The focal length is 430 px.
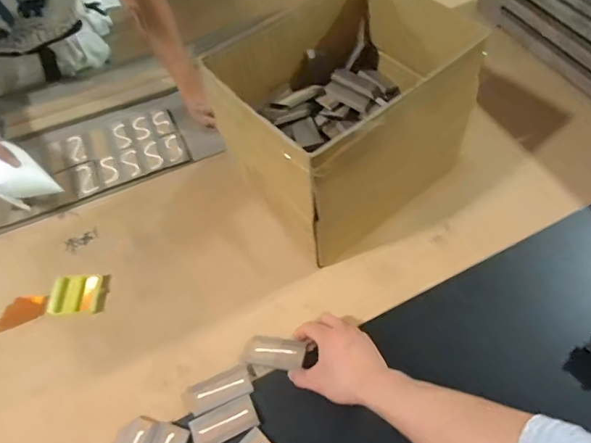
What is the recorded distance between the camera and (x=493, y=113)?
3.013 feet

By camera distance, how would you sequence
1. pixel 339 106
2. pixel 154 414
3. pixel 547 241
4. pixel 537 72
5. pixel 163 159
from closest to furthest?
1. pixel 154 414
2. pixel 547 241
3. pixel 339 106
4. pixel 163 159
5. pixel 537 72

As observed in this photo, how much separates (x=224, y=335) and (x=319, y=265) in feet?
0.56

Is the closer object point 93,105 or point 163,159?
point 163,159

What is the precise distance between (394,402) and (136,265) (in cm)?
44.9

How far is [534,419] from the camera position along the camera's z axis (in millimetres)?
321

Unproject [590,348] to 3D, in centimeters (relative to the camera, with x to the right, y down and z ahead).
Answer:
(37.6, 16.2, 52.7)

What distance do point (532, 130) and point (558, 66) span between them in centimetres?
12.7

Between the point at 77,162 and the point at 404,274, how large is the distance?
0.61m

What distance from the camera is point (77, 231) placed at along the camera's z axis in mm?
732

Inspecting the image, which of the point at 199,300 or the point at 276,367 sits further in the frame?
the point at 199,300

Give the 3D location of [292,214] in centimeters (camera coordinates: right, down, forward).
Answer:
(-0.4, -1.0, 67.8)

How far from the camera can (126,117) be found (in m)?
0.86

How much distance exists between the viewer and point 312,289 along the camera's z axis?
63.0 centimetres

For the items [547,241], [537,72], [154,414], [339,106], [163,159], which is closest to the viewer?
[154,414]

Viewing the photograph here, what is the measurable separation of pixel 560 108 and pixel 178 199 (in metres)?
0.77

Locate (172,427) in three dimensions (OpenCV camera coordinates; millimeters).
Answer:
(-151, 256, 530)

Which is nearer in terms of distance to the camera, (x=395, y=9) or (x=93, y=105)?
(x=395, y=9)

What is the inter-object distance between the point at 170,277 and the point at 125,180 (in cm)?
21.9

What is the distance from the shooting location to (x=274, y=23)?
2.102ft

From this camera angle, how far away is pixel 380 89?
710 millimetres

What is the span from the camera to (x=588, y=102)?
30.75 inches

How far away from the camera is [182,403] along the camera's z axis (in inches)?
21.87
